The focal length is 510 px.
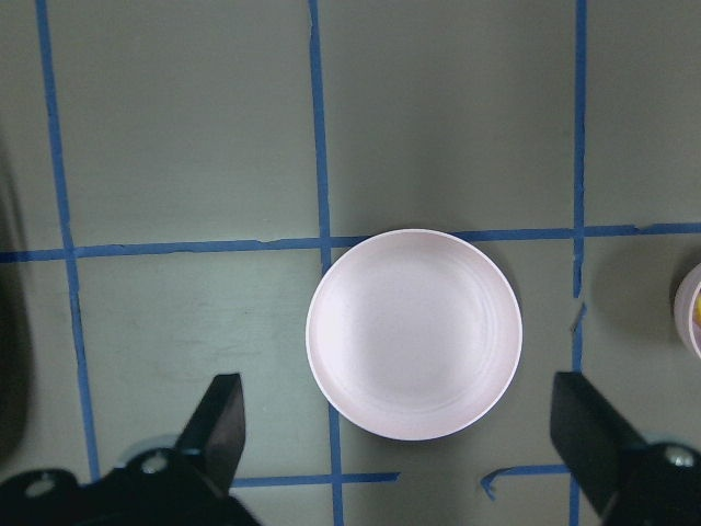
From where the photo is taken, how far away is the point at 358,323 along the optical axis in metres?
0.485

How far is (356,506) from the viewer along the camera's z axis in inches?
20.33

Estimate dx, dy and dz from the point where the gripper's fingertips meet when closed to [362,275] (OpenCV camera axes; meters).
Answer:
(-0.009, -0.025, 0.318)

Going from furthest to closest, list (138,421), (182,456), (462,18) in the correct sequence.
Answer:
(138,421), (462,18), (182,456)

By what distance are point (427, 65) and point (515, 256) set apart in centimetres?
19.5

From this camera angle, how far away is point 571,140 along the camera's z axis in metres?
0.475

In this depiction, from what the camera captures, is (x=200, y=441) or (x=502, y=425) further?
(x=502, y=425)

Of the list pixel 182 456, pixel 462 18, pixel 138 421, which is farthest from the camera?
pixel 138 421

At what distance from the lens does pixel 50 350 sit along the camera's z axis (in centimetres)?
48.8

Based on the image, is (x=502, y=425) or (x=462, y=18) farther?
(x=502, y=425)

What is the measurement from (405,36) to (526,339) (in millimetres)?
304

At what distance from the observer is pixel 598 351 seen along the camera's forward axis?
50.1cm

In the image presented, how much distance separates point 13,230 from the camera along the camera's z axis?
473 mm

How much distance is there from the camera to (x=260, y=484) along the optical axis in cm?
51.1

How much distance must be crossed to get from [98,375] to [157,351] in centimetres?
6.3

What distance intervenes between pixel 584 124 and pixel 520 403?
0.274 meters

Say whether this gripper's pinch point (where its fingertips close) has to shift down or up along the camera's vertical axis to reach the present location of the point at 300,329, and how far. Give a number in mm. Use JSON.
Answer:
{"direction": "down", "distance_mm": 27}

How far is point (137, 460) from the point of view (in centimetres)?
9.8

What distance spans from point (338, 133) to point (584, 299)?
0.283 metres

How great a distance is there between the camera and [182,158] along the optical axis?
46.8 centimetres

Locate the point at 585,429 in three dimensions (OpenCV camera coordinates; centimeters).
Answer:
(5.4, 4.0, 12.2)

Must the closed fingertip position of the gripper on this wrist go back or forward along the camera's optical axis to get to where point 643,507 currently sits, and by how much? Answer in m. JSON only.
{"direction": "back", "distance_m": 0.080}

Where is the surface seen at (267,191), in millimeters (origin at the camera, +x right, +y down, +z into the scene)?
(-85, -64, 474)

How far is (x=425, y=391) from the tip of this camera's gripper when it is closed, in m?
0.353

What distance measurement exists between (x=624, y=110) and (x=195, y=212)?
16.06 inches

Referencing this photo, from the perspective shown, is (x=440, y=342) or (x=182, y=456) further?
(x=440, y=342)

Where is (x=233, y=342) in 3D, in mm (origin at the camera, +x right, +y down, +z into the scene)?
(-120, 78, 491)
